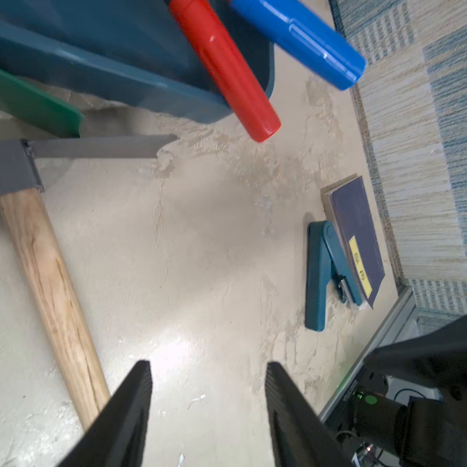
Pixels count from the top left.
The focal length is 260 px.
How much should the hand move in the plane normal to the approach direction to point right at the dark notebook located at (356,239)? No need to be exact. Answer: 24 centimetres right; 13 centimetres down
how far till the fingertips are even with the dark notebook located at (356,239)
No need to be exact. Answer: 32 centimetres
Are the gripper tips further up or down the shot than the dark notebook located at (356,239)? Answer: down
